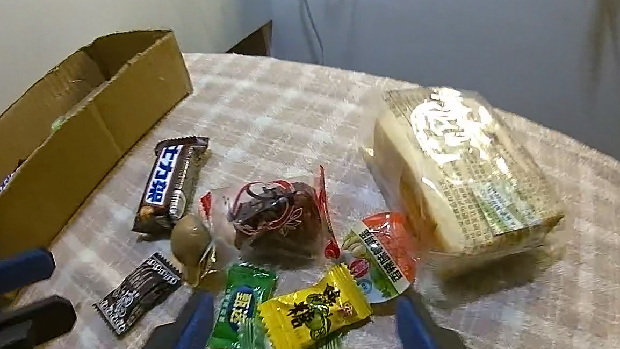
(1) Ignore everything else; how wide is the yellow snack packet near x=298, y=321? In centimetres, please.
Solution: 2.4 centimetres
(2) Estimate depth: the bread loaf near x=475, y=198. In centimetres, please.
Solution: 14.2 centimetres
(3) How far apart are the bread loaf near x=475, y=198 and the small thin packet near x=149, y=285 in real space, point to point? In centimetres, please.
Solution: 17.0 centimetres
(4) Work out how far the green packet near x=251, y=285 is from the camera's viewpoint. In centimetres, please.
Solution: 15.9 centimetres
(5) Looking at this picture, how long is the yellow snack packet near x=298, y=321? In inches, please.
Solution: 1.8 inches
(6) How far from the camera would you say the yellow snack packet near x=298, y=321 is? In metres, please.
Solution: 0.139 metres
